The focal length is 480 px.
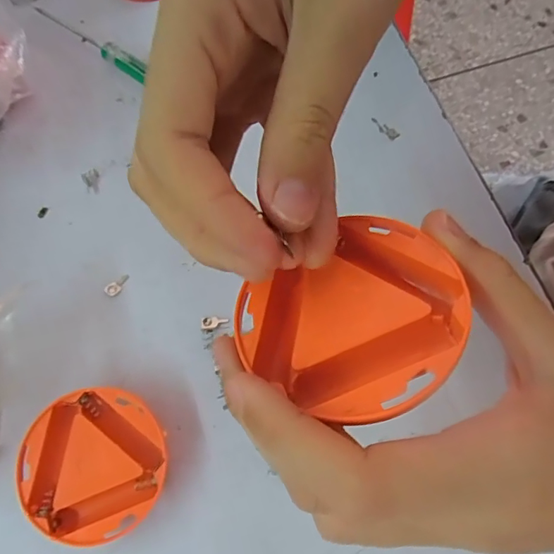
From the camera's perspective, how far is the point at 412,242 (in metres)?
0.143

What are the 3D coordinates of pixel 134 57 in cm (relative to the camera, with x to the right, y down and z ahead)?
(-9.1, -14.1, 31.0)

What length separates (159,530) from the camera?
22.1 centimetres

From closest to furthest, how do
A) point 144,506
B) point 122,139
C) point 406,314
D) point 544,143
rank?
point 406,314 < point 144,506 < point 122,139 < point 544,143

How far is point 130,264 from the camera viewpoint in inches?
10.51

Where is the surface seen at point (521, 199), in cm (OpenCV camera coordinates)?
(23.5, -7.5, 46.2)

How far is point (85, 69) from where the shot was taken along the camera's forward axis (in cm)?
31.4

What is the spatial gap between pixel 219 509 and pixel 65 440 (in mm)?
77

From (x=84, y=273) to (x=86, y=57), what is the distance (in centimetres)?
15.4

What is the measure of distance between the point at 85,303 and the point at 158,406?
6.9 centimetres

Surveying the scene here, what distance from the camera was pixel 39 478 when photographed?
0.213 metres

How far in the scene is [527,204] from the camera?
17.94 inches

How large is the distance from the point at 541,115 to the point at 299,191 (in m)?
1.350

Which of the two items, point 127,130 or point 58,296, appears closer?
point 58,296

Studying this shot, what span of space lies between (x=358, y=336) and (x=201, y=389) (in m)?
0.132

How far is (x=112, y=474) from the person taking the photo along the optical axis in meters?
0.214

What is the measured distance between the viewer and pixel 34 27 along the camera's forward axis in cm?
32.1

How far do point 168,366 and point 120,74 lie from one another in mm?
190

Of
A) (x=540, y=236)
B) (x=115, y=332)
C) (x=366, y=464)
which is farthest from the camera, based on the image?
(x=540, y=236)

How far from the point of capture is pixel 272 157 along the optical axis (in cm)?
12.1

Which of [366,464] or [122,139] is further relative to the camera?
[122,139]

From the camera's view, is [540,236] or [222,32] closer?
[222,32]

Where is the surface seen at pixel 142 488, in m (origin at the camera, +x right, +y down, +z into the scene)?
(-0.061, 0.095, 0.217)
